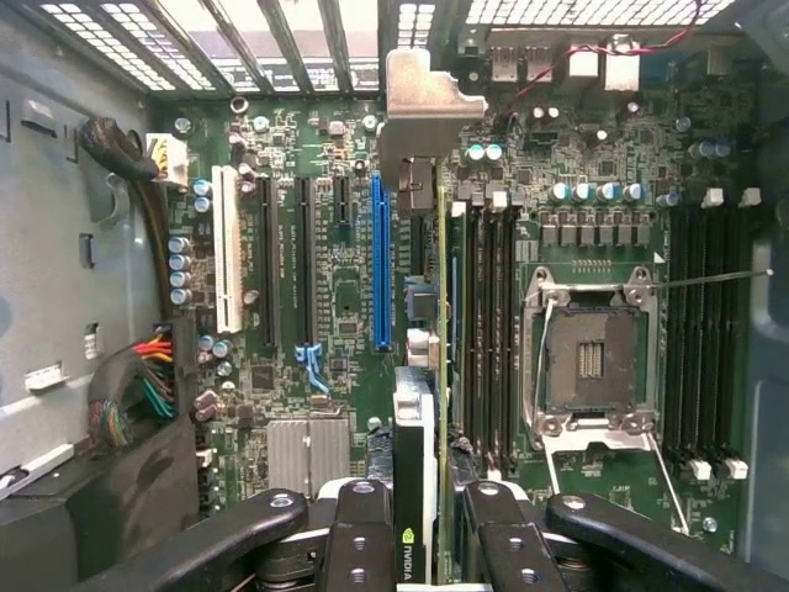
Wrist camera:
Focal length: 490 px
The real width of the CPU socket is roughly 0.079 metres.
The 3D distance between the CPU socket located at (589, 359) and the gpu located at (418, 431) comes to 0.178 metres.
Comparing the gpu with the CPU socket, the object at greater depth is the CPU socket.
